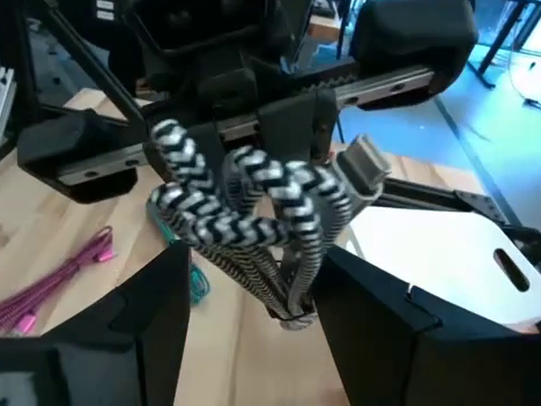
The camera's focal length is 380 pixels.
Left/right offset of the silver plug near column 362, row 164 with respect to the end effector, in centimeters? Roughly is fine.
right: 2
